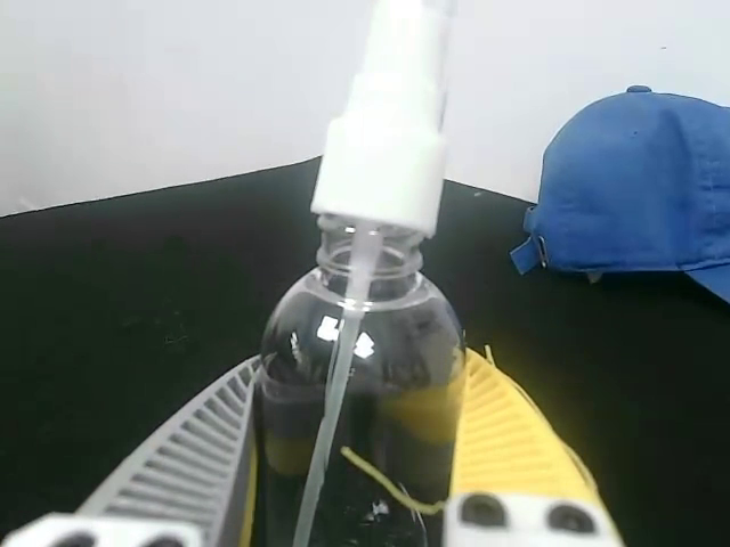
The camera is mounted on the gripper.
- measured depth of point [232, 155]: 75.8 cm
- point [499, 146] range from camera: 58.5 cm
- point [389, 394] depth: 9.4 cm
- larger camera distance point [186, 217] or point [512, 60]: Point [512, 60]
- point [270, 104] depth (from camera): 69.8 cm
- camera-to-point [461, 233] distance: 43.9 cm
